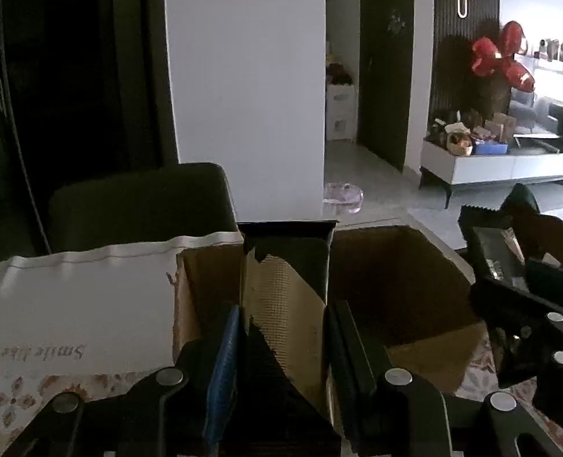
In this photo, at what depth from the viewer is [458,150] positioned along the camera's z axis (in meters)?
2.03

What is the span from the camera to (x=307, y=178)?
1.49 m

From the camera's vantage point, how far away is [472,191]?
2289 mm

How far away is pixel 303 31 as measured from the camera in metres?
1.18

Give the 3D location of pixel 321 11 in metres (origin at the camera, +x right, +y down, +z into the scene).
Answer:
(0.152, -0.822, 1.149)

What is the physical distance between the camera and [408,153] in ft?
8.72

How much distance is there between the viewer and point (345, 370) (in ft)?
0.28

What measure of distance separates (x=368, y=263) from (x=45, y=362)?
419 millimetres

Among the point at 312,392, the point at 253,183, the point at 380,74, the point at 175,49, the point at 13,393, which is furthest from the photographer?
the point at 380,74

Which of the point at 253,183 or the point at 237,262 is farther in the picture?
the point at 253,183

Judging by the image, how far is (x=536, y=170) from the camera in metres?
2.30

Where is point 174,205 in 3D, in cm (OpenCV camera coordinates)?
(-19.9, -4.2, 63.7)

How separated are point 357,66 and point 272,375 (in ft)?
11.88

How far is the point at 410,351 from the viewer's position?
0.692 feet

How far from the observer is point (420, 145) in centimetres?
247.2

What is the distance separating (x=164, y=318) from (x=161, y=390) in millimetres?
401

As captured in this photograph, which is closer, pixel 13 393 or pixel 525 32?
pixel 13 393

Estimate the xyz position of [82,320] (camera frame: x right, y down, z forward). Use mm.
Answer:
(-282, 131, 431)

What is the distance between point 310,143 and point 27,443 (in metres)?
1.43

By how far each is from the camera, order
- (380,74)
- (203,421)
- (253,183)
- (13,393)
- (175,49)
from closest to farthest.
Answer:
(203,421) → (13,393) → (175,49) → (253,183) → (380,74)

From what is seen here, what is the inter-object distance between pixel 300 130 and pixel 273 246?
1.31m

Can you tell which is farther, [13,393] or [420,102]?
[420,102]

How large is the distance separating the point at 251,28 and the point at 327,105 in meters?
2.35
